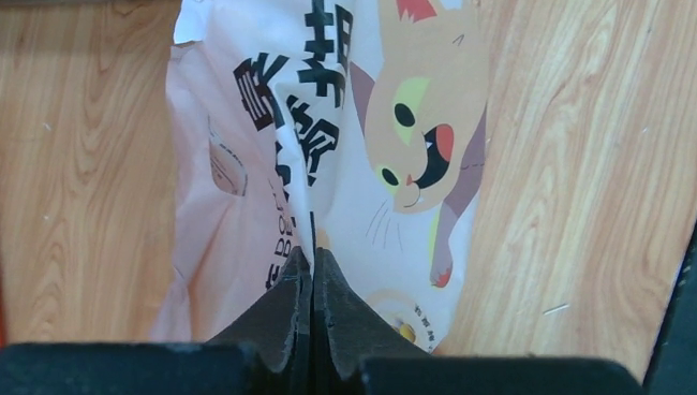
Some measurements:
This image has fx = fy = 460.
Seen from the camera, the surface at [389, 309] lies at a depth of 19.0 cm.
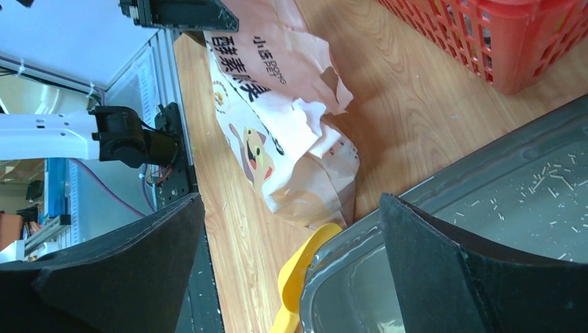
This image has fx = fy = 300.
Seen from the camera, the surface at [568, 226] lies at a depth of 25.5 cm.
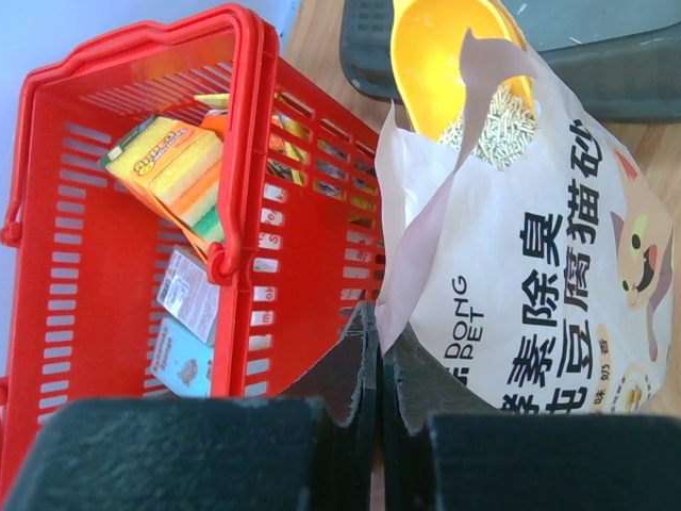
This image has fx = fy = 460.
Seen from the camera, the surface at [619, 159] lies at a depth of 22.6 cm.
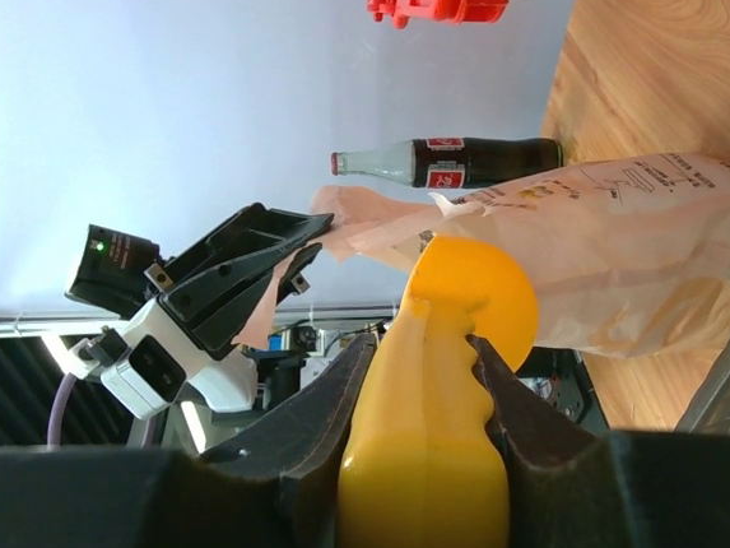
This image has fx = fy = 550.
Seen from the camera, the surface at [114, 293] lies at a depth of 43.9 cm.
